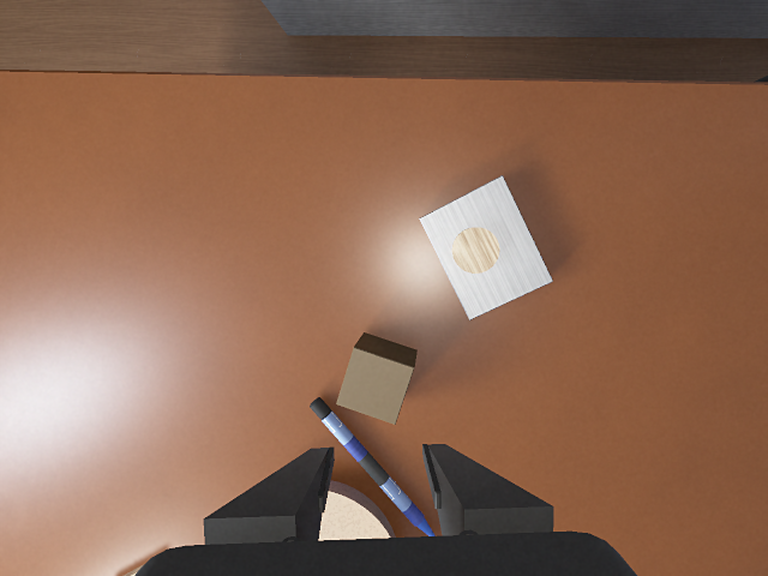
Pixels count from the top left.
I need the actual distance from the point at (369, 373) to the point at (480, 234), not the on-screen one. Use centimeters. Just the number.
10.0

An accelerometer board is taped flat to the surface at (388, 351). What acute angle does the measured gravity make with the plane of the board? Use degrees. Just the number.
0

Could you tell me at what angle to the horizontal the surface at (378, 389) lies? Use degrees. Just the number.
0

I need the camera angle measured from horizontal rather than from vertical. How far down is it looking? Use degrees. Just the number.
80

